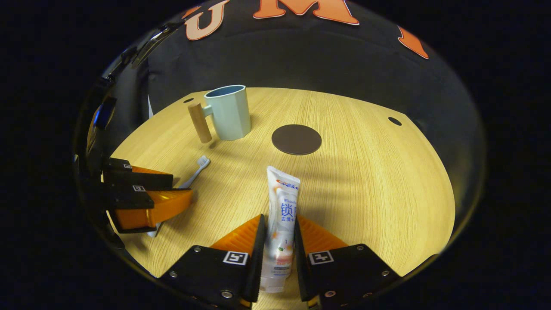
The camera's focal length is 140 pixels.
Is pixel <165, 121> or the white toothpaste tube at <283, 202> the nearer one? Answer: the white toothpaste tube at <283, 202>
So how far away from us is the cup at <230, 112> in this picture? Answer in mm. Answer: about 199 mm
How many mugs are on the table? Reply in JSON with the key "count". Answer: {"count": 1}
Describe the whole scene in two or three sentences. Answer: A wide-angle camera looks down at a light wood-grain table, where a black and orange gripper holds a white tube at the front. A pale blue-green mug with a wooden handle and a dark round coaster are further back, and a toothbrush lies on the left beside another black and orange gripper. Large orange letters show on the dark background beyond the table.
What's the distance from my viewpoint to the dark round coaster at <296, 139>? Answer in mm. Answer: about 237 mm
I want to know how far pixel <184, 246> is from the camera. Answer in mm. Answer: about 107 mm
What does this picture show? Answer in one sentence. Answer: It shows a gripper holding a white tube over a wooden table with a mug, a dark round coaster and a toothbrush.
